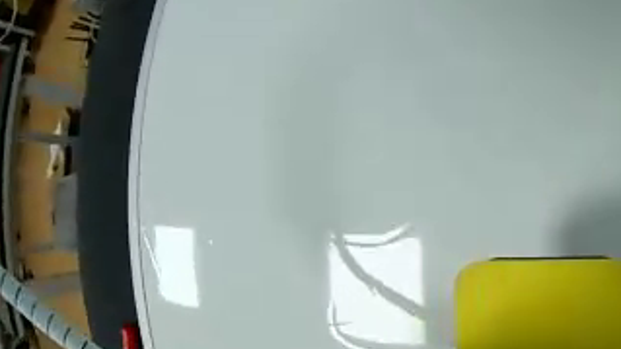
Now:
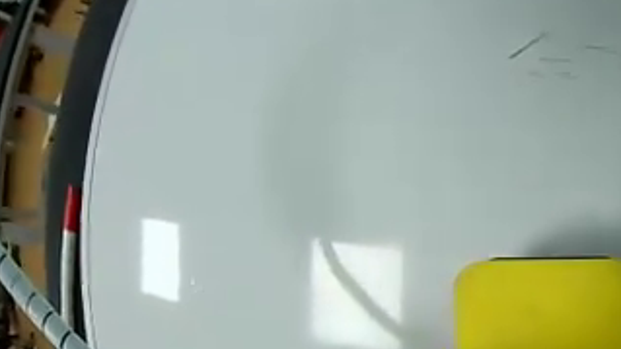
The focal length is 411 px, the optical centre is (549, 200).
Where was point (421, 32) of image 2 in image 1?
hidden
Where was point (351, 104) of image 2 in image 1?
hidden
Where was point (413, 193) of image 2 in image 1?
out of view
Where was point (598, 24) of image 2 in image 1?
out of view
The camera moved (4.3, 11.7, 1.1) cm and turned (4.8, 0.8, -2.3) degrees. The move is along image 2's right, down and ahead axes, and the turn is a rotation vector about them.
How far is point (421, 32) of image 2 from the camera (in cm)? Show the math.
Match in image 1: hidden, so can't triangulate
Depth by eye ≈ 16.5 cm
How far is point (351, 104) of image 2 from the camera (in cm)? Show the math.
Match in image 1: hidden, so can't triangulate
Depth by eye ≈ 16.2 cm
